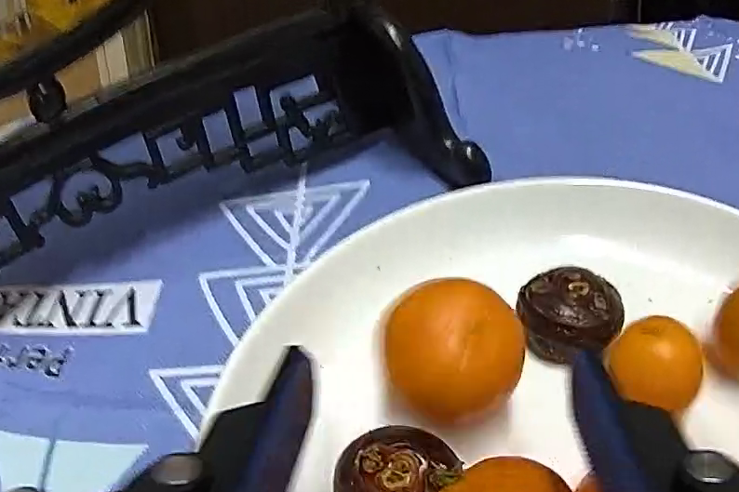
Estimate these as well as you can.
Side to side, the width of the small orange seen at [451, 338] is about 2 inches.
Between the small orange seen at [451, 338] and the white plate seen at [674, 249], the greater distance from the camera belongs to the white plate.
The 3D distance between the white plate seen at [674, 249] and the small orange seen at [451, 338] comes to 5 inches.
